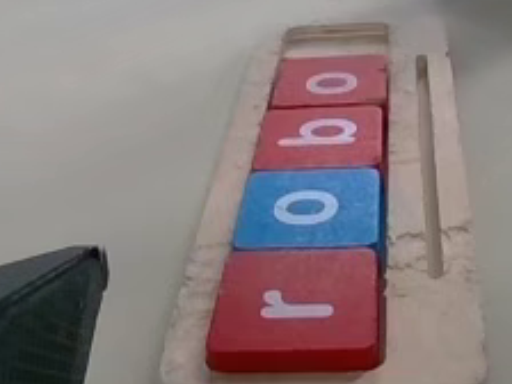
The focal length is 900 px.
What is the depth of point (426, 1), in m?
0.33
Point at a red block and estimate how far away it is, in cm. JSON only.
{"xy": [293, 309], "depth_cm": 17.1}
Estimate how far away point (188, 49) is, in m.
0.31
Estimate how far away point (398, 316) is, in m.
0.18
